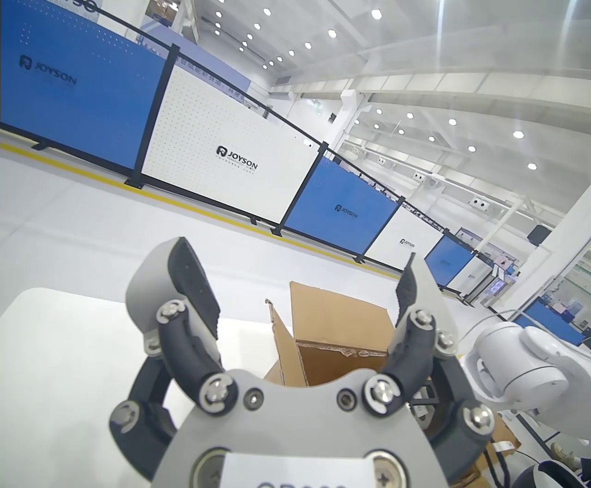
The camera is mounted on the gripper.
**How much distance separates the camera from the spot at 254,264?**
1.91 m.

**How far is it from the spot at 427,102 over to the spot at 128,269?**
9.65 m.

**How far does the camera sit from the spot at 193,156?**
1.98 m.

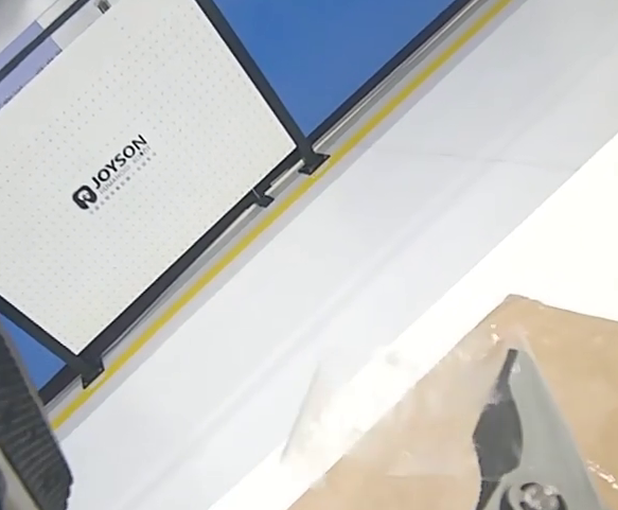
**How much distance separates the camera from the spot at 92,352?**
2.28 m.

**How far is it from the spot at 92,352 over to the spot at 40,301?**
0.35 m.

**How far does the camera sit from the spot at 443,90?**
2.32 m.

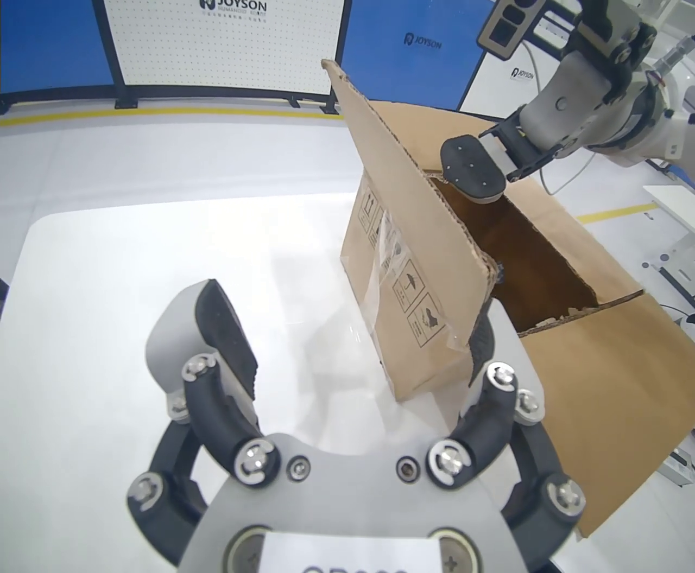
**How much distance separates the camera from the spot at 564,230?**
0.33 m.

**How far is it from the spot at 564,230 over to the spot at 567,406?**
0.25 m.

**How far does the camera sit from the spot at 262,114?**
1.91 m.

